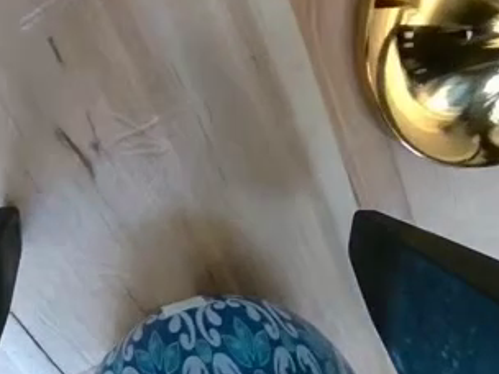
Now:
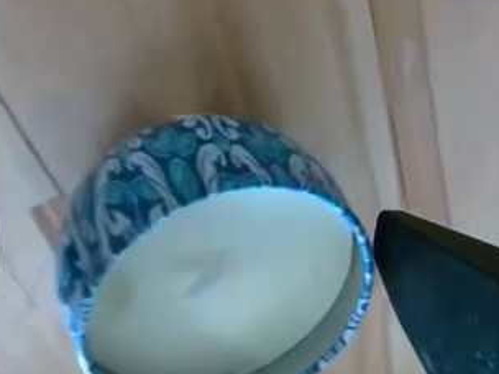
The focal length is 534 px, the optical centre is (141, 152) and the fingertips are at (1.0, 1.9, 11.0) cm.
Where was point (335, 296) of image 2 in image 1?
out of view
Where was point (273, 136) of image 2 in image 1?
[257, 330]
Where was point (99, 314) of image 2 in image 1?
out of view
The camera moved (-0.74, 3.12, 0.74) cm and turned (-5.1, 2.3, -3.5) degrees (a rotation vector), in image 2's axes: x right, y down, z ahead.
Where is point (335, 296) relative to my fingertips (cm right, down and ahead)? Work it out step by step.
In image 1: out of view, so can't triangulate
Estimated depth ≈ 10.8 cm
Right of the camera = (x − centre x) × depth ÷ focal length = (335 − 141) × 10.8 ÷ 534 = 3.9 cm
Down from the camera = (y − centre y) × depth ÷ focal length = (296 − 152) × 10.8 ÷ 534 = 2.9 cm
Offset = (right, down, depth) − fingertips = (3.9, 2.9, 10.8) − (1.0, 1.9, 11.0) = (2.9, 1.0, -0.2) cm
If I closed now, would that point be between the fingertips? maybe
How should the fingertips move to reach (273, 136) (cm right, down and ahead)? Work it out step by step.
In image 1: (257, 330)
Lens distortion: small
Without the rotation = (257, 330) rotated by (5.1, -2.3, 3.5) degrees = (223, 283)
Shift in y = 283 − 136 = 147 px
Pixels from centre = 283 − 152 = 131 px
Depth = (focal length × move down − pixels from centre × move ahead) ÷ shift = (534 × 3.12 − 131 × 0.74) ÷ 147 = (1666.08 − 96.94) ÷ 147 = 1569.14 ÷ 147 = 10.7 cm
Right of the camera = (x − centre x) × depth ÷ focal length = (273 − 141) × 10.7 ÷ 534 = 2.6 cm
Down from the camera = (y − centre y) × depth ÷ focal length = (136 − 152) × 10.7 ÷ 534 = -0.3 cm
Offset = (right, down, depth) − fingertips = (2.6, -0.3, 10.7) − (1.0, 1.9, 11.0) = (1.6, -2.2, -0.3) cm
If I closed now, would that point be between the fingertips? no
